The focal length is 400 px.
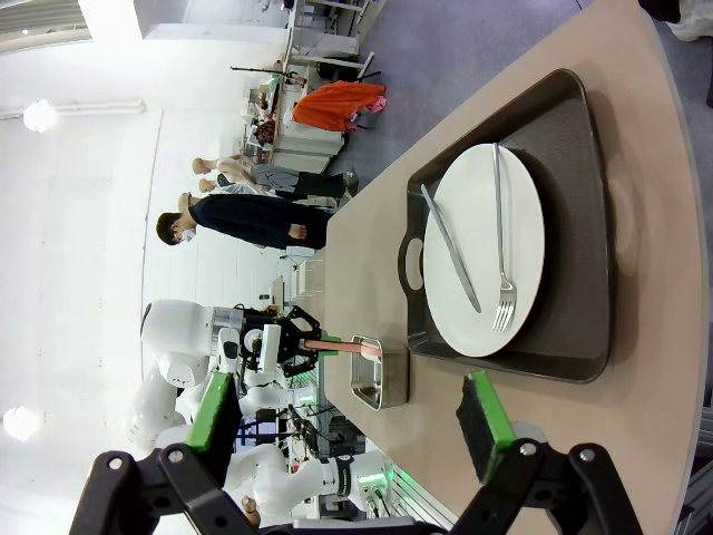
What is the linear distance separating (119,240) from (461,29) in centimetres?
400.1

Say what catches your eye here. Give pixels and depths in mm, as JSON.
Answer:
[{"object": "plate", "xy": [524, 222], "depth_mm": 399}]

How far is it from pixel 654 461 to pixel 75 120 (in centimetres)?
548.2

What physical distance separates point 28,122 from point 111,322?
2.69 metres

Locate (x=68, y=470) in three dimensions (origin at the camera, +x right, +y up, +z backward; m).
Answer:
(-3.573, -2.418, -3.641)

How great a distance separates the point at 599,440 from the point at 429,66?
269.3 cm

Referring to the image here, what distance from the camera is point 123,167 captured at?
4.03m

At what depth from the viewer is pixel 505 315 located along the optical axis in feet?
1.41

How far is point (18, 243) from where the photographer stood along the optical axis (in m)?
3.56

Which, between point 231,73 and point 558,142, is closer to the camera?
point 558,142

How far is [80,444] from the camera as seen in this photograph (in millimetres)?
3738

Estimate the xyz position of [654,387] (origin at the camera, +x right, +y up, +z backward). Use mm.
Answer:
(236, -89, -251)

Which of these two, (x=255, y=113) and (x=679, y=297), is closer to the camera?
(x=679, y=297)

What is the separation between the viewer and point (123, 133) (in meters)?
4.01

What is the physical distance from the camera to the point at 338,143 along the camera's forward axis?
415.3 centimetres

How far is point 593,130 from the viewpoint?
0.978 feet

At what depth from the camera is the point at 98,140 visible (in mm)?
3910

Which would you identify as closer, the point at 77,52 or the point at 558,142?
the point at 558,142
